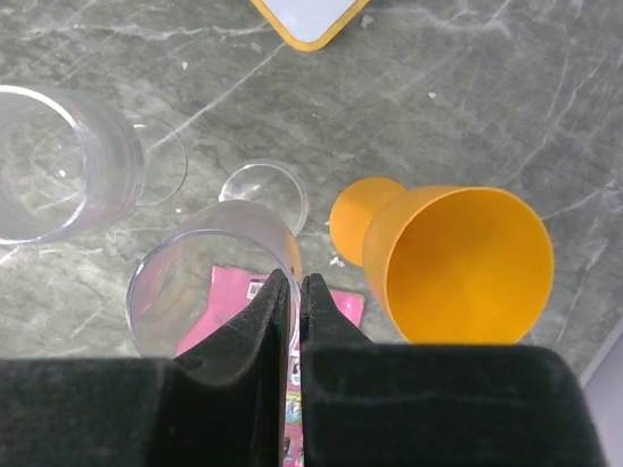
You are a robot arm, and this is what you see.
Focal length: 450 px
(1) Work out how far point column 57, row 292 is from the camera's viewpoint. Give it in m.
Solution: 0.346 meters.
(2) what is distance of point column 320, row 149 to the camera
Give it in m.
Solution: 0.349 meters.
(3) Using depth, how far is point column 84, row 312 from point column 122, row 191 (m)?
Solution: 0.200 meters.
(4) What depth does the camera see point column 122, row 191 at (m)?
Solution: 0.195 meters.
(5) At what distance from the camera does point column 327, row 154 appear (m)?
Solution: 0.350 meters.
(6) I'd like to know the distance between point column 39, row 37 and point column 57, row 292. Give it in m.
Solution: 0.187 meters.
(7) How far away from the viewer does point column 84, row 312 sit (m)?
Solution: 0.351 meters.
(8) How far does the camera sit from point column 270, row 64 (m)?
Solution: 0.334 meters.
